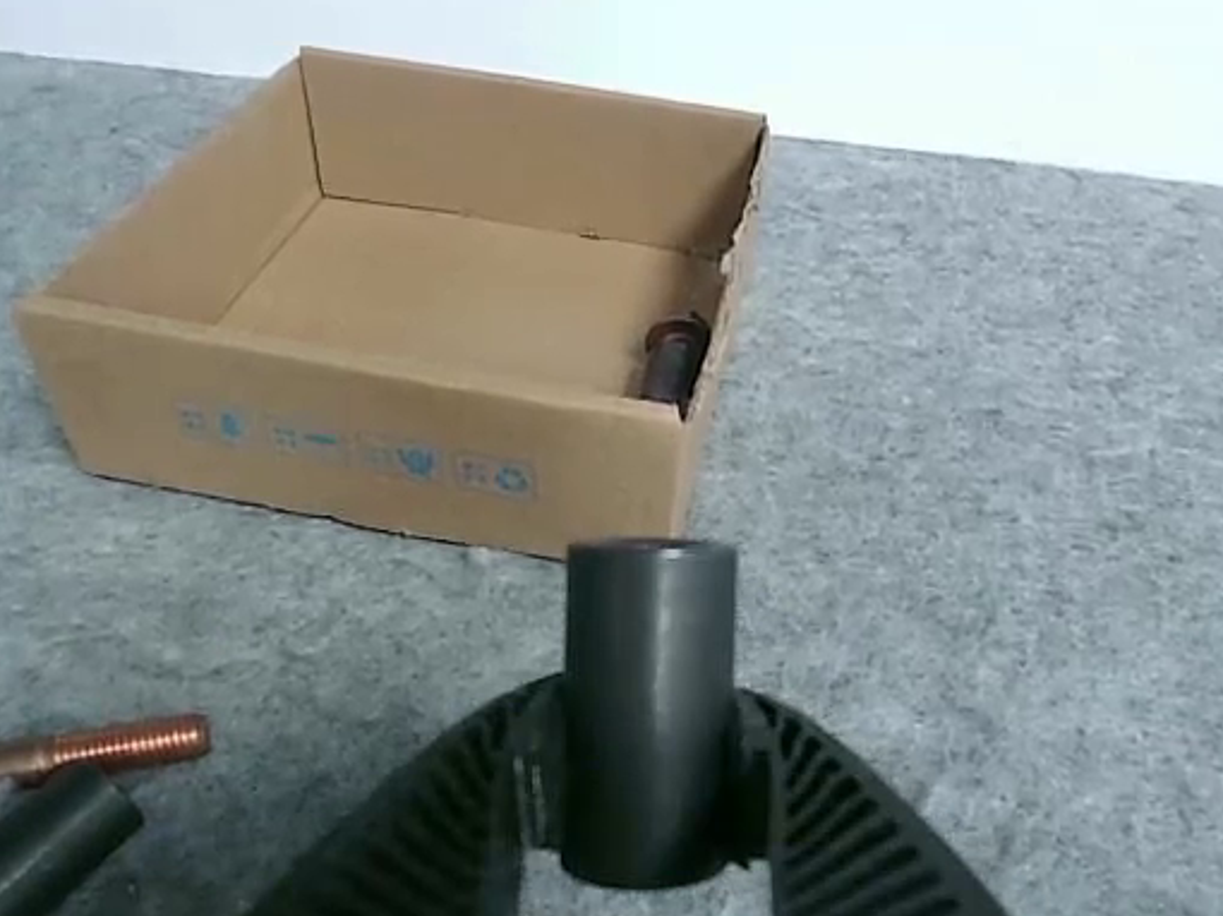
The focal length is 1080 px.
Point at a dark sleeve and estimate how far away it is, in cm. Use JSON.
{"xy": [648, 698], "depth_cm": 11.5}
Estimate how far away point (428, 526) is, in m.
0.262
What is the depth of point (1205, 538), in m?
0.286
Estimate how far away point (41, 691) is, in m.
0.227
